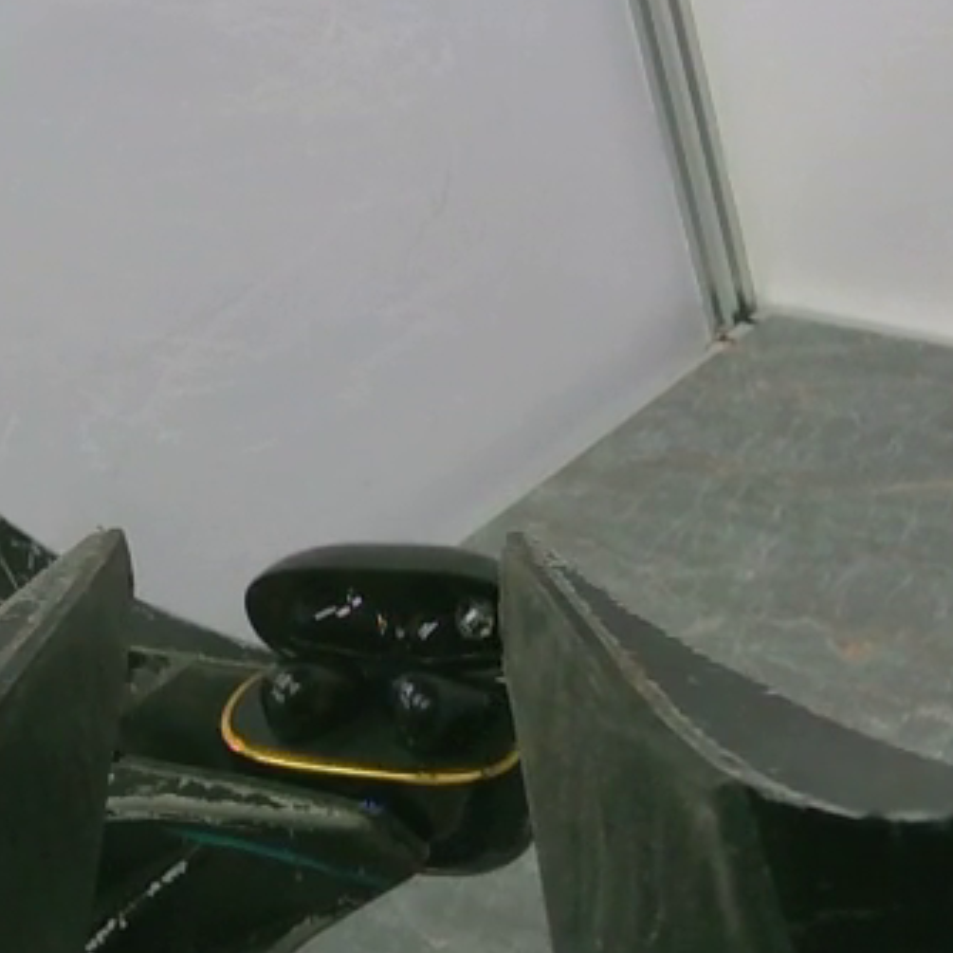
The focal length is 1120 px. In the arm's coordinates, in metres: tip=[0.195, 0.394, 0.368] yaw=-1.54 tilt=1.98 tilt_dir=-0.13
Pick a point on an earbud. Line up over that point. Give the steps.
Earbud: at (308, 701)
Going straight down, the gripper lands at: (447, 863)
Gap right in the image ~ -0.015 m
Gap up in the image ~ 0.021 m
Image right, in the arm's axes = (cos(yaw), sin(yaw)) = (cos(-1.54), sin(-1.54)) = (0.031, -1.000)
Image up, in the arm's axes = (-sin(yaw), cos(yaw)) = (1.000, 0.031)
Move = gap right * image right + gap up * image up = -0.015 * (0.031, -1.000) + 0.021 * (1.000, 0.031) = (0.021, 0.016) m
Goal = tip + move = (0.195, 0.394) + (0.021, 0.016) = (0.216, 0.410) m
Length of the move = sqrt(0.021**2 + 0.016**2) = 0.026 m
Lined up before the move (within 0.02 m)? 0.026 >= 0.02, so no
